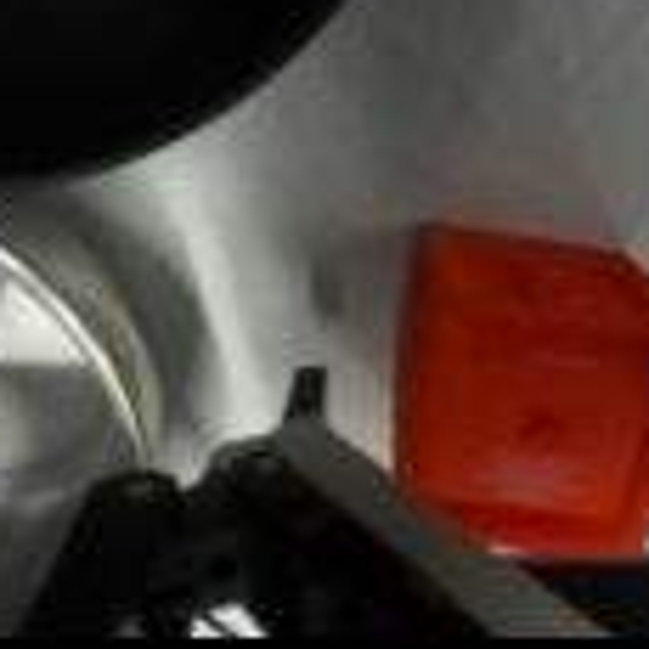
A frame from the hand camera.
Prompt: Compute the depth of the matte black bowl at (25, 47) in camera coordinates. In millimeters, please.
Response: about 141 millimeters

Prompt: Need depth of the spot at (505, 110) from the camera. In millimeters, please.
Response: about 156 millimeters

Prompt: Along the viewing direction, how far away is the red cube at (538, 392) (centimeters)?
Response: about 13.0 centimeters

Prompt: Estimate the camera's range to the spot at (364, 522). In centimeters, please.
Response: about 8.7 centimeters

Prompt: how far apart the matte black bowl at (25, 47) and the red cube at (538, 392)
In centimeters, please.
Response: about 12.4 centimeters

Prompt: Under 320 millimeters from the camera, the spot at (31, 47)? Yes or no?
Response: yes

